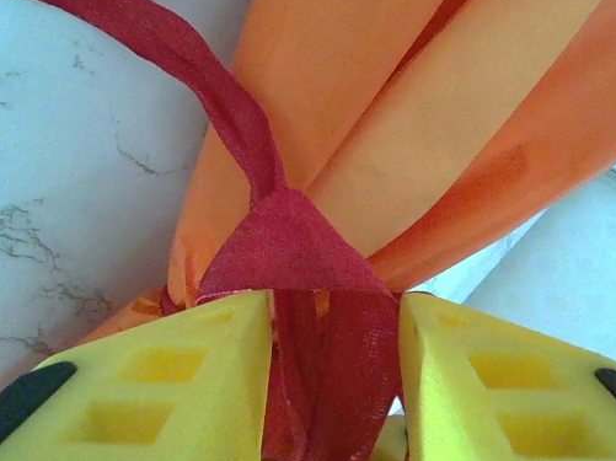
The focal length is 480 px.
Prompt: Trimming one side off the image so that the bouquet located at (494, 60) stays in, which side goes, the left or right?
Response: left

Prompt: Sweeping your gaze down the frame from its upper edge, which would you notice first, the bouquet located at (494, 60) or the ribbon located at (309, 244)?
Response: the bouquet

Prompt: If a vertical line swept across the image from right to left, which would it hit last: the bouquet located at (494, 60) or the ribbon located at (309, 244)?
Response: the ribbon

